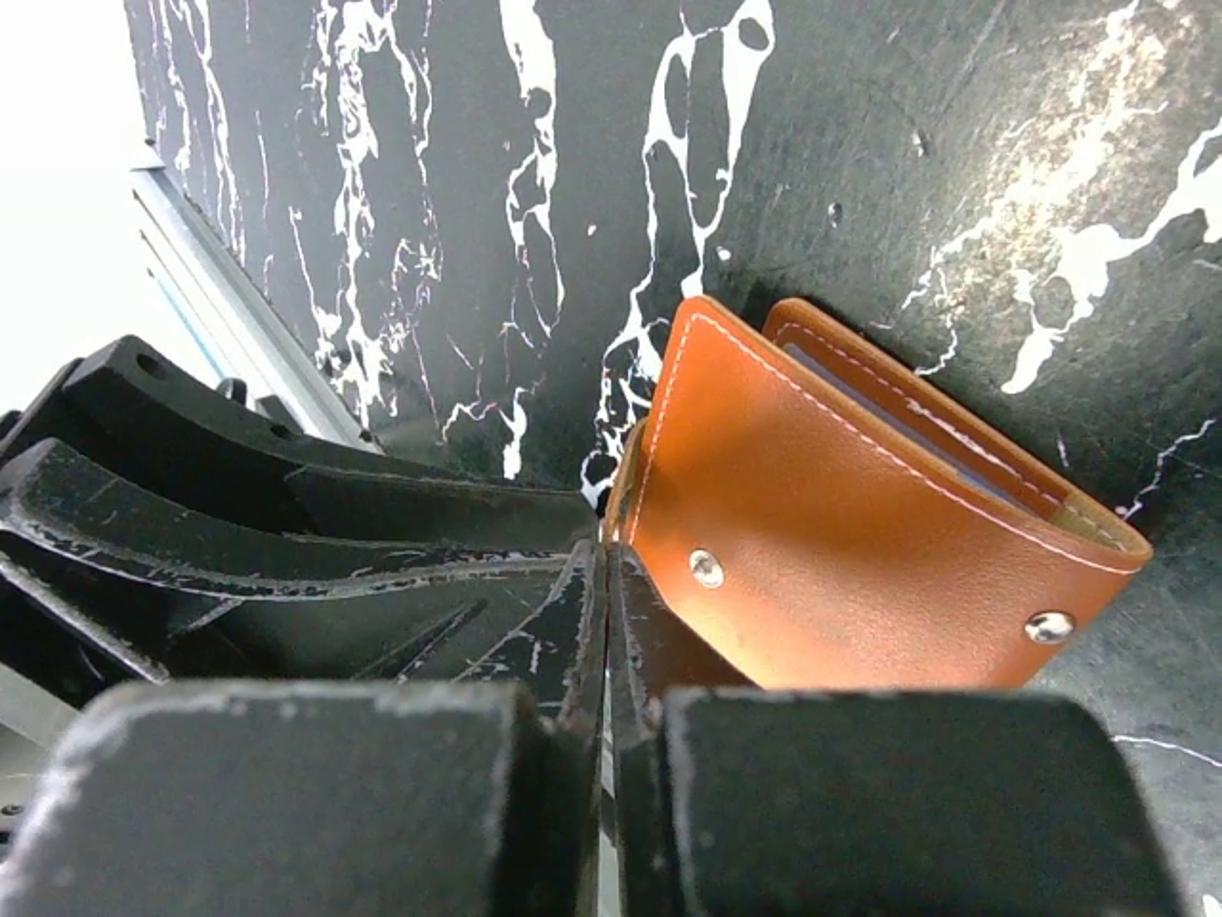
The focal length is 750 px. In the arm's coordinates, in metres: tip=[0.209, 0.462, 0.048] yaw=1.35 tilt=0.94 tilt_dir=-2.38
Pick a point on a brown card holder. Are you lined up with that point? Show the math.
Brown card holder: pixel (833, 524)
Going straight down, the gripper lands at: (668, 537)
Error right in the image ≈ 0.038 m
Error up in the image ≈ 0.018 m
Image right, in the arm's axes = (cos(yaw), sin(yaw)) = (cos(1.35), sin(1.35)) = (0.219, 0.976)
Image up, in the arm's axes = (-sin(yaw), cos(yaw)) = (-0.976, 0.219)
Move = error right · image right + error up · image up = 0.038 · (0.219, 0.976) + 0.018 · (-0.976, 0.219) = (-0.009, 0.041) m
Target = tip + move = (0.209, 0.462) + (-0.009, 0.041) = (0.200, 0.503) m
Distance to move = √((-0.009)² + 0.041²) = 0.042 m
Lined up (within 0.02 m)? 0.042 ≥ 0.02, so no
